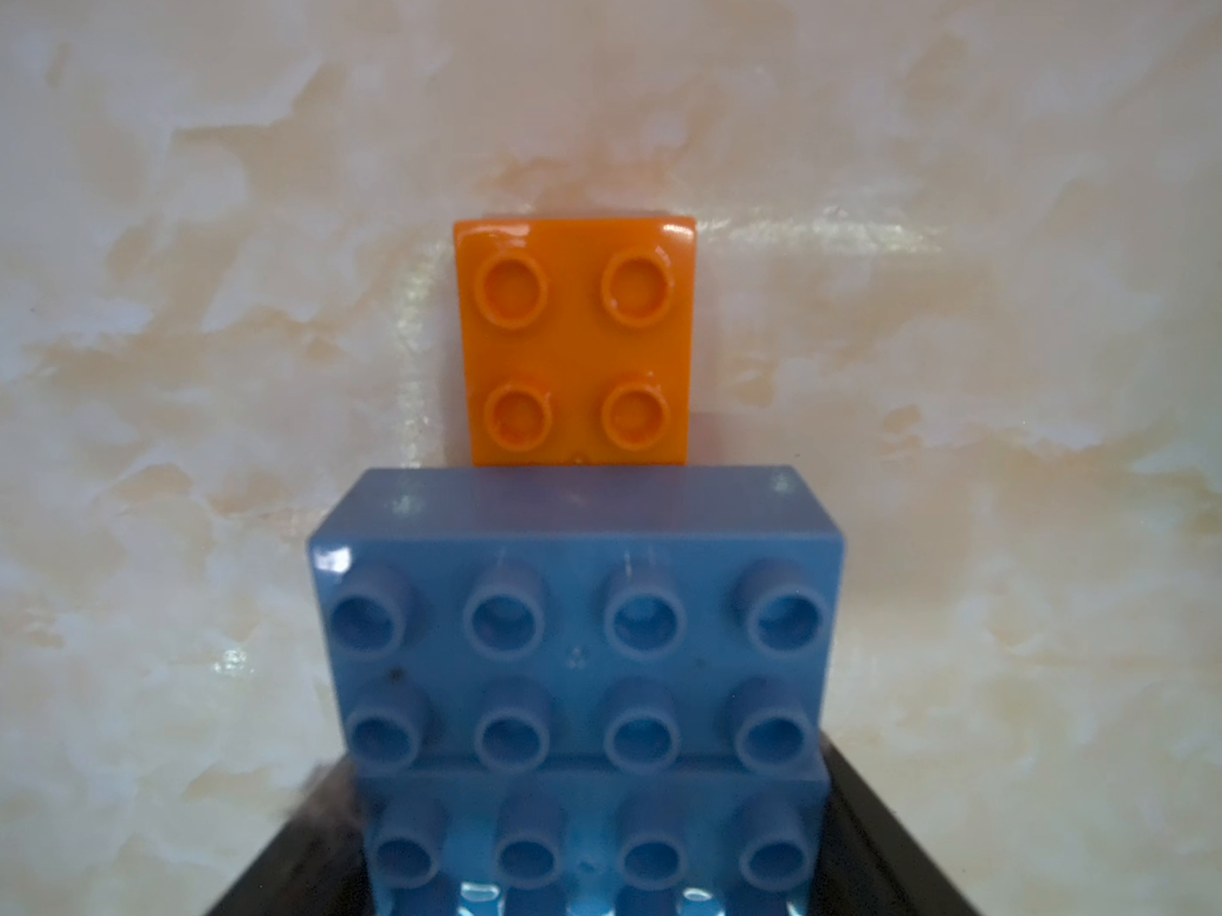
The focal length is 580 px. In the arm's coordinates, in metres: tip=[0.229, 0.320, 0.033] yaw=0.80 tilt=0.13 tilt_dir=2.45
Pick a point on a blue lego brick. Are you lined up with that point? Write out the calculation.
Blue lego brick: at (605, 597)
Going straight down, the gripper lands at: (578, 776)
Gap right in the image ≈ 0.003 m
Gap up in the image ≈ 0.039 m
Image right, in the arm's axes = (cos(yaw), sin(yaw)) = (cos(0.80), sin(0.80)) = (0.697, 0.717)
Image up, in the arm's axes = (-sin(yaw), cos(yaw)) = (-0.717, 0.697)
Move = gap right × image right + gap up × image up = 0.003 × (0.697, 0.717) + 0.039 × (-0.717, 0.697) = (-0.026, 0.029) m
Target = tip + move = (0.229, 0.320) + (-0.026, 0.029) = (0.203, 0.349) m
Distance to move = √((-0.026)² + 0.029²) = 0.039 m
Lined up (within 0.02 m)? 0.039 ≥ 0.02, so no
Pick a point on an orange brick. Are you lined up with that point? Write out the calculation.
Orange brick: at (576, 294)
Going straight down, the gripper lands at: (578, 776)
Gap right in the image ≈ -0.001 m
Gap up in the image ≈ 0.071 m
Image right, in the arm's axes = (cos(yaw), sin(yaw)) = (cos(0.80), sin(0.80)) = (0.697, 0.717)
Image up, in the arm's axes = (-sin(yaw), cos(yaw)) = (-0.717, 0.697)
Move = gap right × image right + gap up × image up = -0.001 × (0.697, 0.717) + 0.071 × (-0.717, 0.697) = (-0.052, 0.049) m
Target = tip + move = (0.229, 0.320) + (-0.052, 0.049) = (0.177, 0.369) m
Distance to move = √((-0.052)² + 0.049²) = 0.071 m
Lined up (within 0.02 m)? 0.071 ≥ 0.02, so no
